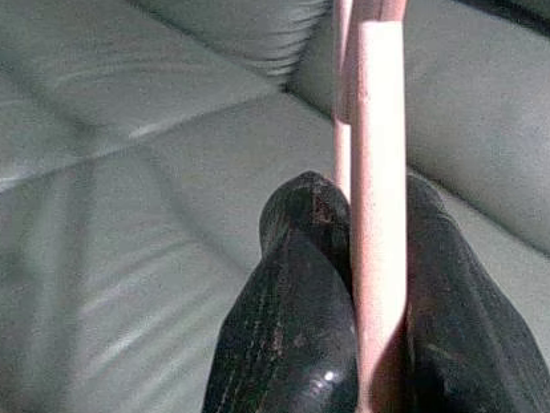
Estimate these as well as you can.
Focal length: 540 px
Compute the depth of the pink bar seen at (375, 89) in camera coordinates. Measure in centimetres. 6.6 cm
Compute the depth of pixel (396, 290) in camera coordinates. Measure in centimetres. 6.4 cm
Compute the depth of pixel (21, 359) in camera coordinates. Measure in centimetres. 44.4 cm
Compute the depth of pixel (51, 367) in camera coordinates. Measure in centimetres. 43.2 cm
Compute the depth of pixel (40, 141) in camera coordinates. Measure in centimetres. 58.2 cm
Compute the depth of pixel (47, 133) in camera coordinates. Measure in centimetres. 59.5 cm
